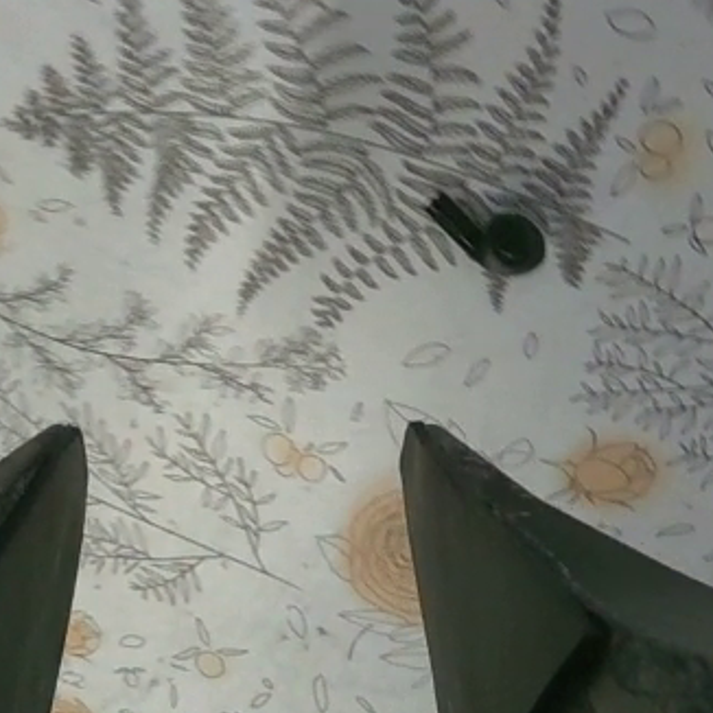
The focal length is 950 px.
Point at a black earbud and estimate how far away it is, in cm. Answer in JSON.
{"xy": [506, 241], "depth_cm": 22.3}
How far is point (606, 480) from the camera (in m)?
0.242
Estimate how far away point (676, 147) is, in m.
0.217
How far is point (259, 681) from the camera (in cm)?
28.7
